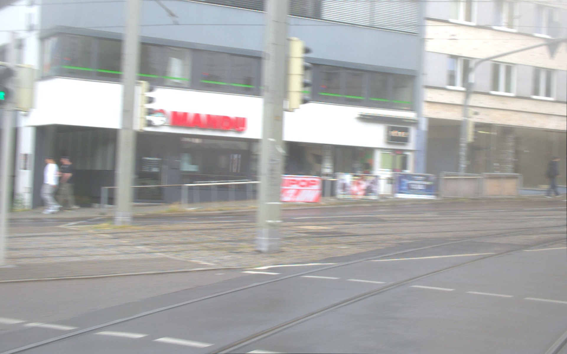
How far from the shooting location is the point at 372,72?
39513mm

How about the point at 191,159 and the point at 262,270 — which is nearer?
the point at 262,270

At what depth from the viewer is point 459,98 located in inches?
1638

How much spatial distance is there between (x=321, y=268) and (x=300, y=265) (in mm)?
306

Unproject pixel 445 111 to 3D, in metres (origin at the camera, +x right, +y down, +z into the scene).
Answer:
(6.70, -2.53, 41.37)

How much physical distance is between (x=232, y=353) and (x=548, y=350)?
8.61 ft

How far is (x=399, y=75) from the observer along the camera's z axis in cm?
4020

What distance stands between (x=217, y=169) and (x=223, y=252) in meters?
21.8

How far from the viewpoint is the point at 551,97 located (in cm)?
4441

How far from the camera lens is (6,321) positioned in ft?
30.6

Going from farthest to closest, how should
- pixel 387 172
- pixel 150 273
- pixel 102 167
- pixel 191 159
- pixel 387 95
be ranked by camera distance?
pixel 102 167 → pixel 387 95 → pixel 387 172 → pixel 191 159 → pixel 150 273

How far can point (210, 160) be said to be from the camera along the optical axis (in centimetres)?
4162

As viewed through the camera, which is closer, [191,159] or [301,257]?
[301,257]

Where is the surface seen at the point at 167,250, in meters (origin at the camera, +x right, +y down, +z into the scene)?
(-1.89, 1.27, 16.75)

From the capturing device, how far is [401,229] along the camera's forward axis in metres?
21.2

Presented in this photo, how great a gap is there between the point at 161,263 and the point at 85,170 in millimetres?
26590

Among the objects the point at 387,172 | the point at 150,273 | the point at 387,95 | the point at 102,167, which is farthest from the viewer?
the point at 102,167

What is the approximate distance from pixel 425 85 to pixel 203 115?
33.5 feet

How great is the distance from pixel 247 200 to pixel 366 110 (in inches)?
238

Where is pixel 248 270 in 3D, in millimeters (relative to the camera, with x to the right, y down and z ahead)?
(-444, 1287, 13445)

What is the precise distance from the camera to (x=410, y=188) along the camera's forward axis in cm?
3662

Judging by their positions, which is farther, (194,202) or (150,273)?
(194,202)

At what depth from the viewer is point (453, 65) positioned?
41437 mm
